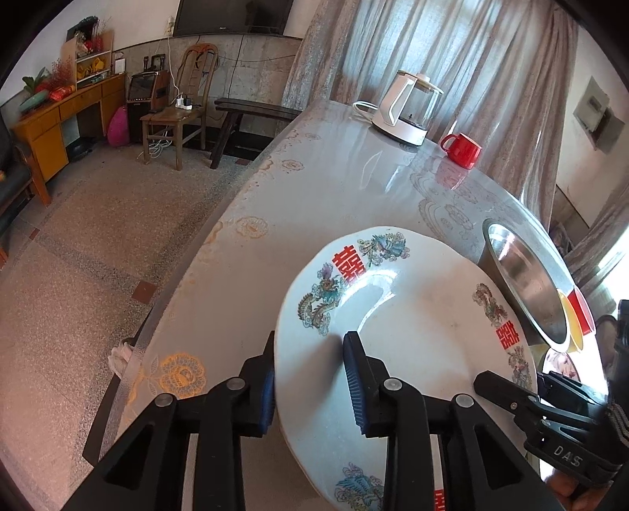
Query: Does the camera see the spot at (462,126) from a shorter distance than the kettle at (409,106)? Write 1 for yes and 0 for no.
Result: 0
Query: What distance separates the kettle at (409,106) from the white plate at (413,338)?
Result: 50.0 centimetres
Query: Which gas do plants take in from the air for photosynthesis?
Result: Carbon dioxide
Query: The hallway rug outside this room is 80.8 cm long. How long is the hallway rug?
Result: 80.8 cm
Query: Does the red mug at (462,149) appear closer to the camera than the spot at (247,158) in this picture? Write 1 for yes and 0 for no.
Result: 1
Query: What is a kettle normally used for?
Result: It is used for boiling water.
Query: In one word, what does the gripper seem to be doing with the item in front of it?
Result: Grasping
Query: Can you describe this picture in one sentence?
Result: Black gripper jaws are at a large white patterned plate on a glossy table, with a kettle, a red mug and a metal bowl nearby and a room with wooden furniture behind.
